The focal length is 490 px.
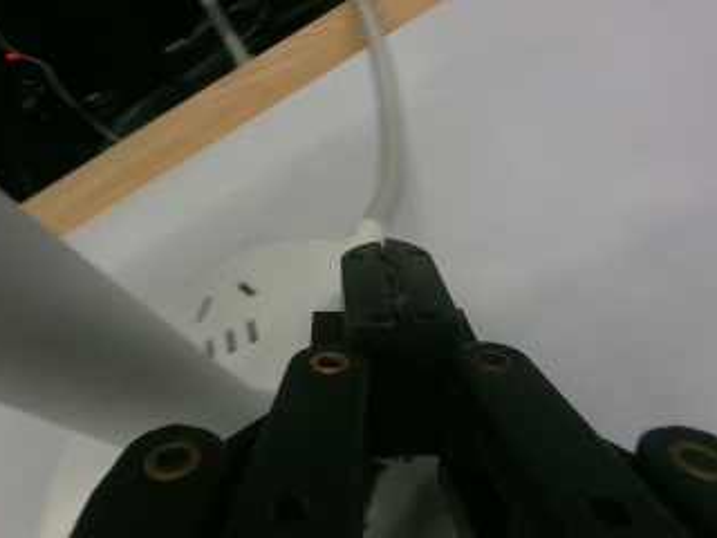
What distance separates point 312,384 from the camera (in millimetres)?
67

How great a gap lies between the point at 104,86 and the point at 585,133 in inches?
73.97

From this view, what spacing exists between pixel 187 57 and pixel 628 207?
1893 millimetres

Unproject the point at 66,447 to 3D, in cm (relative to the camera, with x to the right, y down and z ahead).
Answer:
(-7.7, 4.7, 12.3)

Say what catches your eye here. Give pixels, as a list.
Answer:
- cord (384, 135)

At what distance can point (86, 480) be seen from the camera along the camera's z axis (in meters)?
0.104

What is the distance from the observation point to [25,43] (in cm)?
150.0

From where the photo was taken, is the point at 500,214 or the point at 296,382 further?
the point at 500,214

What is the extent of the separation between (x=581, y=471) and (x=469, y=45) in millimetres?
201

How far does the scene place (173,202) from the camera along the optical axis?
0.225 meters

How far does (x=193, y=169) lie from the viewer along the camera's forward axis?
0.770 feet

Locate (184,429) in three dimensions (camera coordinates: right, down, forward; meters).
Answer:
(-0.022, 0.020, 0.060)

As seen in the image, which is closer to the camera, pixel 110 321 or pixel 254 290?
pixel 110 321

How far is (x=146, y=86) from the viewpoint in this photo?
1710 mm

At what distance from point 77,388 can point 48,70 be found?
6.296 feet

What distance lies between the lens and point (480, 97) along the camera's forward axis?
19.3cm

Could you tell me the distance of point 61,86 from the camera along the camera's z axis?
160.1cm

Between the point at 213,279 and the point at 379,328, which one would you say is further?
the point at 213,279
